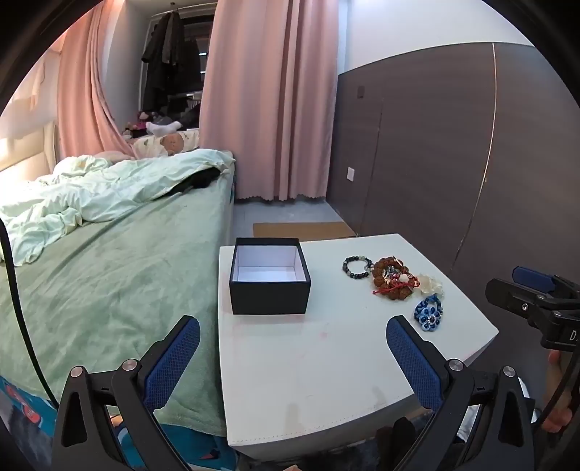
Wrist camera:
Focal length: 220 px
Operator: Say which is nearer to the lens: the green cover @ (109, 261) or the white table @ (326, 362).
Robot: white table
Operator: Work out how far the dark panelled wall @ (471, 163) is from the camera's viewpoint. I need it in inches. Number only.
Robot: 21.4
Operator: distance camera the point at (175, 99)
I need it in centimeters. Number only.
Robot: 187.5
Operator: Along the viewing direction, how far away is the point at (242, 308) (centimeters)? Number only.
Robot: 28.9
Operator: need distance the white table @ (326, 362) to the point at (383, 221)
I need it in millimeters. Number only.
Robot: 1060
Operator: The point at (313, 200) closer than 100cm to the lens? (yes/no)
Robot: no
